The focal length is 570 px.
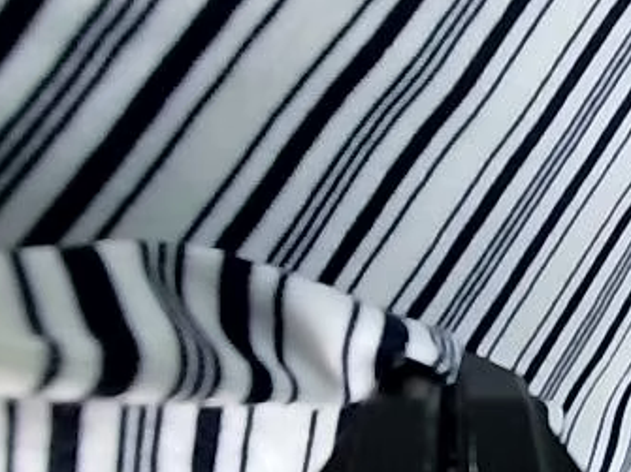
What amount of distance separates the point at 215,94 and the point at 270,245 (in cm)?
3.0

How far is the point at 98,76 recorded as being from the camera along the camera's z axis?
0.112 metres

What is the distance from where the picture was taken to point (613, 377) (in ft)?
0.557

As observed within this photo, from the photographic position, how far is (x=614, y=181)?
165 millimetres

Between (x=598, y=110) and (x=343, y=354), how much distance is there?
11.0 centimetres

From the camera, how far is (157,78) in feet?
0.371

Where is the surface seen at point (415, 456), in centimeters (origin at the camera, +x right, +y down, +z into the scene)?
(1.2, 2.6, 6.3)

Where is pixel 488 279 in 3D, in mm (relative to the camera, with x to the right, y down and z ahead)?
(46, 11, 148)

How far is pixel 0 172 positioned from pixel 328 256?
59 millimetres

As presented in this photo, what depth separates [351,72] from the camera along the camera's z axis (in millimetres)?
129

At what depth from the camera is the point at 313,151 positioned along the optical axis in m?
0.125

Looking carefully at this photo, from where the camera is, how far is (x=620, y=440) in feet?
0.570

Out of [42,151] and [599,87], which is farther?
[599,87]

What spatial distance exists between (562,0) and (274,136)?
0.087 m

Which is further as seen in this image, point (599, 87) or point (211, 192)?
point (599, 87)

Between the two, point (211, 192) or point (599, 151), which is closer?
point (211, 192)

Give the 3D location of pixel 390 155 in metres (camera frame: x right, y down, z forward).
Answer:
(0.017, -0.018, 0.132)

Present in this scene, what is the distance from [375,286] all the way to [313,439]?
0.130ft

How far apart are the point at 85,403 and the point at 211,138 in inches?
2.10

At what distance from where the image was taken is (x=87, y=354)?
0.099m

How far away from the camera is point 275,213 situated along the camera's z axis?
0.396 ft
